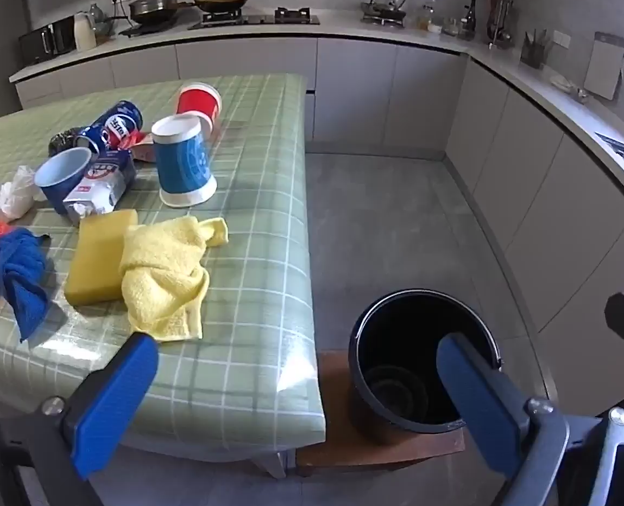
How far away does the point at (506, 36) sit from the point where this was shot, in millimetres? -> 1617 millimetres.
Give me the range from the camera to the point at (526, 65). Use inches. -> 55.9 inches.
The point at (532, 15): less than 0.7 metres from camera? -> No.
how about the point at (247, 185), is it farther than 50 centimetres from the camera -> No.
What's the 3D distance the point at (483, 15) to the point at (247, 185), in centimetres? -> 239.3 centimetres.
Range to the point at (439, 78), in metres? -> 1.602 metres.
